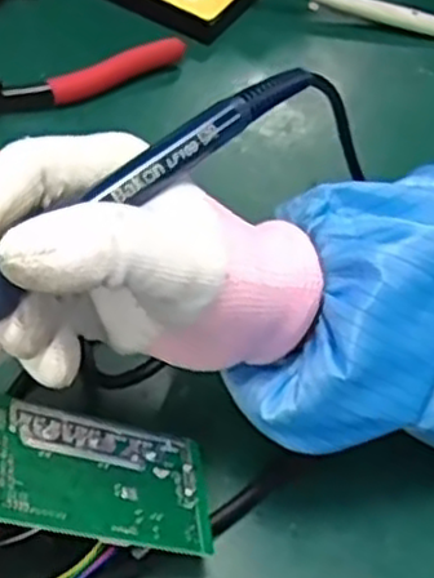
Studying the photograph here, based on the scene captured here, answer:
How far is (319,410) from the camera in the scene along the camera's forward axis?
29.8 centimetres

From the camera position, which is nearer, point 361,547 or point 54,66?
point 361,547

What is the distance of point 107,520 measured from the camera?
0.986 ft

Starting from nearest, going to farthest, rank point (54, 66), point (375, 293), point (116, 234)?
point (116, 234)
point (375, 293)
point (54, 66)

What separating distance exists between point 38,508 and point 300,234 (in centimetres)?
12.9

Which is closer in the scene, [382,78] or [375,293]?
[375,293]

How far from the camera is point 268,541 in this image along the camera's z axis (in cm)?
34.6

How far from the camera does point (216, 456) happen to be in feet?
1.202

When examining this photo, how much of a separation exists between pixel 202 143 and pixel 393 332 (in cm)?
8.7

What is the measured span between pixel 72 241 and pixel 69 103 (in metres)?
0.247

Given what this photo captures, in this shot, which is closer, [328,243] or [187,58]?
[328,243]

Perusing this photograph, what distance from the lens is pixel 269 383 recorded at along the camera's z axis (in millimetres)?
322

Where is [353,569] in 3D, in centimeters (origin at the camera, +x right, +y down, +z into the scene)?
(5.0, 10.4, 34.5)

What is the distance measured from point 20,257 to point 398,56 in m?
0.368

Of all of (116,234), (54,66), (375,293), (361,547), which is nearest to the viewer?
(116,234)

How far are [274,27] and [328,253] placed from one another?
285mm

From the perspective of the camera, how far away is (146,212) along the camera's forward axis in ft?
0.861

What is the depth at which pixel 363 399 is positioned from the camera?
30.0 centimetres

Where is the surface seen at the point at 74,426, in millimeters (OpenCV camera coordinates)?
(-52, 49, 314)

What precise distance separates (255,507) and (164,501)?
49mm

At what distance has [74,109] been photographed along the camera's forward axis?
47.2 cm

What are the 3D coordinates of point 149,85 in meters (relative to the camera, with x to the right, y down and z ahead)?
(-0.039, -0.119, 0.493)

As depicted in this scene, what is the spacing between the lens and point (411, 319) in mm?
297
